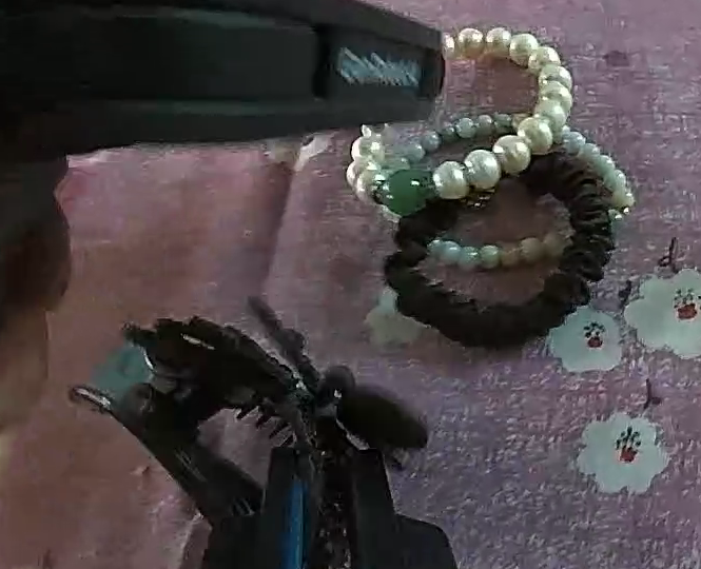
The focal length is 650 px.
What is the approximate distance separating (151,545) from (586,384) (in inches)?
4.80

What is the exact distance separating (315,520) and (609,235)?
0.094 m

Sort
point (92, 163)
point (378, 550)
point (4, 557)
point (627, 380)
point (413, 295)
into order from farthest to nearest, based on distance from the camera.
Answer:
point (92, 163) > point (4, 557) > point (413, 295) > point (627, 380) > point (378, 550)

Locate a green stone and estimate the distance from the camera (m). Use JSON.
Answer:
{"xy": [403, 194], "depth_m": 0.168}

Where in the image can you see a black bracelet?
(495, 299)

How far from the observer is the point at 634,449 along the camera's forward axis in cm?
12.8

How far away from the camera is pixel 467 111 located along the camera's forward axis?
188 mm

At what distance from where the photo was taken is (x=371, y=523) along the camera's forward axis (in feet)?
0.307

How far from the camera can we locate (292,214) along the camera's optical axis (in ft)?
0.648

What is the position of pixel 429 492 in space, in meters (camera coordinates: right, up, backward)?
(0.018, -0.047, -0.142)

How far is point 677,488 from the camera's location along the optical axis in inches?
4.72

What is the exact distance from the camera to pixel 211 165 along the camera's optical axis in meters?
0.224

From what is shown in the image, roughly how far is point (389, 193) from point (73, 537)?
13.9 centimetres

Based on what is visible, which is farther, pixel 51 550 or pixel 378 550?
pixel 51 550

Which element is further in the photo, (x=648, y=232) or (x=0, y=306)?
(x=648, y=232)

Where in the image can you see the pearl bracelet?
[548,89]

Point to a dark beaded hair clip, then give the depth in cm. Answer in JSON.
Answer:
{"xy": [221, 352], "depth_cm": 13.6}

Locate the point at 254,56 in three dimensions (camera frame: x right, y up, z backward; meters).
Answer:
(-0.010, 0.024, -0.064)

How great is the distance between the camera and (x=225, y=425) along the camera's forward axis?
16.9 cm

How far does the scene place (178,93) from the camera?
0.061m

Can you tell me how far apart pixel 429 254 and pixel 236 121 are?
108 mm
